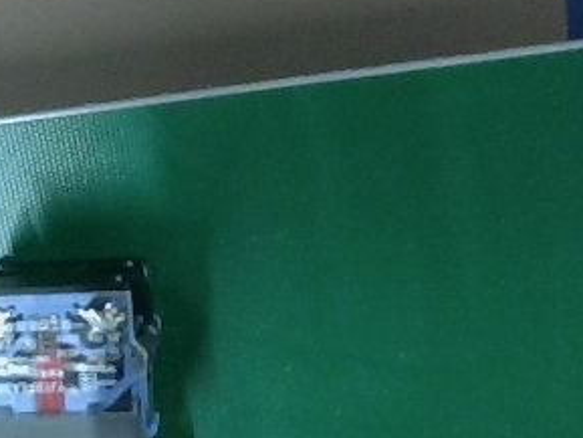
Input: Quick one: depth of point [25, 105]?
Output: 26 centimeters
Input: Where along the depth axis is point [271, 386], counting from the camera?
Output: 20 centimeters
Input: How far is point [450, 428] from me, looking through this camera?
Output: 20 centimeters
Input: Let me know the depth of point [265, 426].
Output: 20 centimeters
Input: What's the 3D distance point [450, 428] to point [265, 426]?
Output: 4 centimeters
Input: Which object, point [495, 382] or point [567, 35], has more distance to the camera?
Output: point [567, 35]
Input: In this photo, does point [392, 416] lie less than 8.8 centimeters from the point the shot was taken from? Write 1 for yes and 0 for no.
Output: 0
